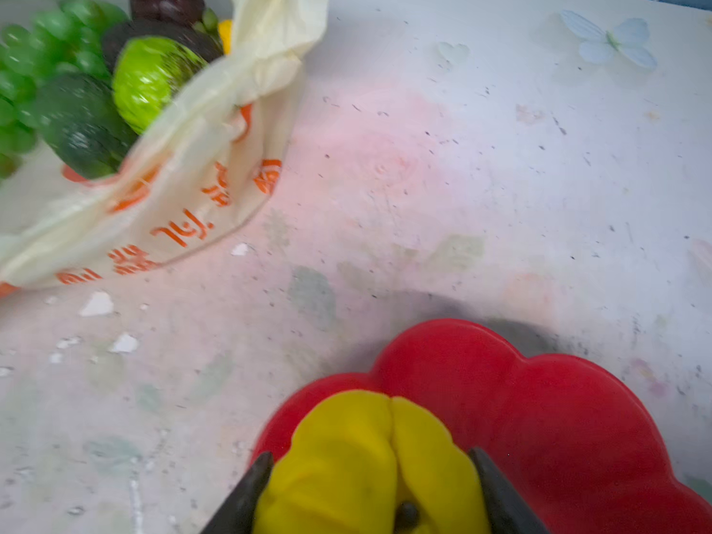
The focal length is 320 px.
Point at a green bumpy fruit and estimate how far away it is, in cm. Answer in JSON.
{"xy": [155, 67], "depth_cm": 21.1}
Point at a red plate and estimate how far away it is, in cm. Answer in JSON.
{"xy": [559, 423], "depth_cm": 18.6}
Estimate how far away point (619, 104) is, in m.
0.333
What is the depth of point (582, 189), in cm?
29.1
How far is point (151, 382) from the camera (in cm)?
21.1
